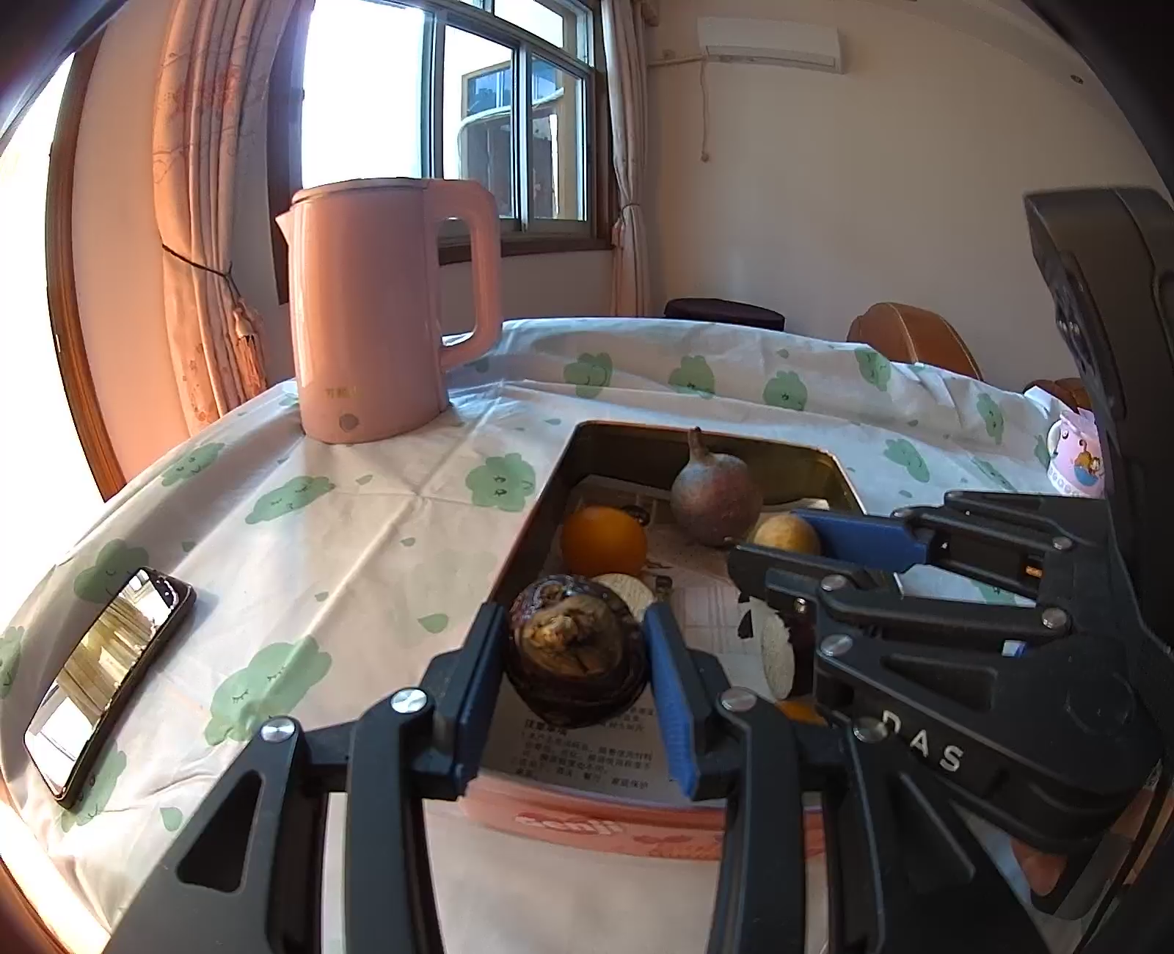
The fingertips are 43 mm off the table.
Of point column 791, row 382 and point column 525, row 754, point column 791, row 382 is higher.
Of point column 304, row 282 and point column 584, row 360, point column 584, row 360 is lower.
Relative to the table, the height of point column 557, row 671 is 57 mm.
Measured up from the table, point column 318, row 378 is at 54 mm.
